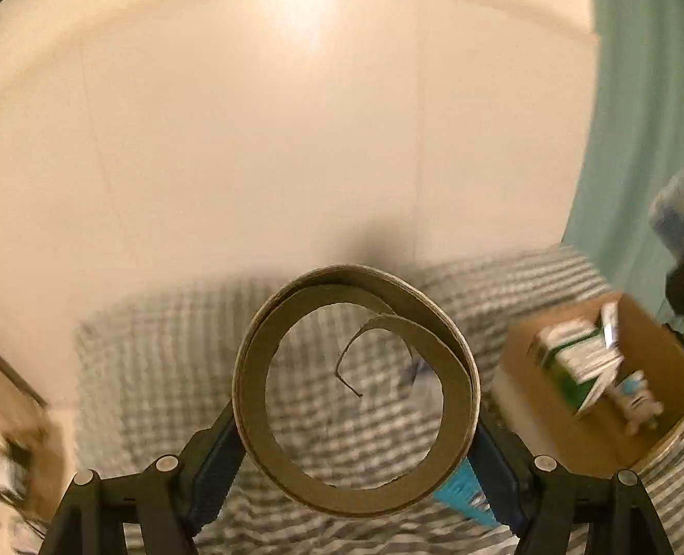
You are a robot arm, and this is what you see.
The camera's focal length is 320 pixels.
<question>Give the depth of the surface at x=540, y=82 relative to the camera. Tell me briefly.</question>
<answer>Along the camera's viewing axis, the surface at x=540, y=82 is 32.0 cm out.</answer>
<question>Give the depth of the surface at x=563, y=373 relative to the camera. Tell me briefly.</question>
<answer>Along the camera's viewing axis, the surface at x=563, y=373 is 23.7 cm out.</answer>
<question>Give the depth of the surface at x=572, y=271 relative to the camera. Tell me briefly.</question>
<answer>Along the camera's viewing axis, the surface at x=572, y=271 is 43.7 cm out.</answer>
